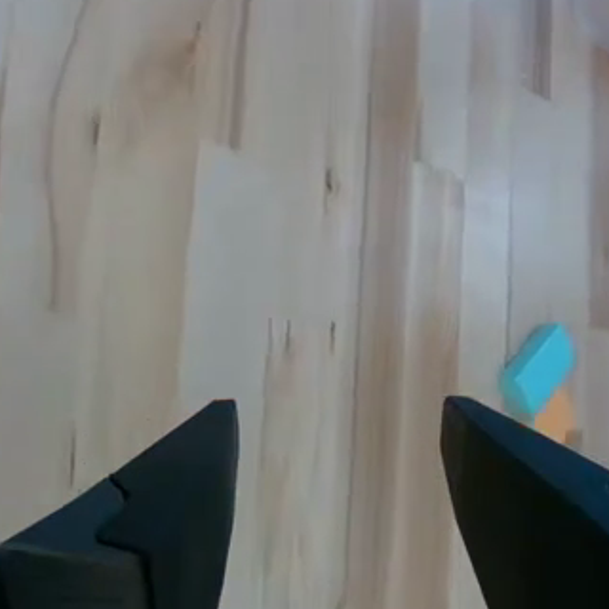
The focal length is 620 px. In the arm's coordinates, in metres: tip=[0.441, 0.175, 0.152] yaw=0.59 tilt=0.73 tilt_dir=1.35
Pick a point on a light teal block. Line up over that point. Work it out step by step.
Light teal block: at (535, 372)
Going straight down, the gripper lands at: (93, 414)
Gap right in the image ~ 0.265 m
Gap up in the image ~ 0.022 m
Image right, in the arm's axes = (cos(yaw), sin(yaw)) = (cos(0.59), sin(0.59)) = (0.831, 0.556)
Image up, in the arm's axes = (-sin(yaw), cos(yaw)) = (-0.556, 0.831)
Move = gap right * image right + gap up * image up = 0.265 * (0.831, 0.556) + 0.022 * (-0.556, 0.831) = (0.208, 0.166) m
New position = tip + move = (0.441, 0.175) + (0.208, 0.166) = (0.649, 0.341) m
Length of the move = sqrt(0.208**2 + 0.166**2) = 0.266 m
Lined up already (within 0.02 m)? 0.266 >= 0.02, so no
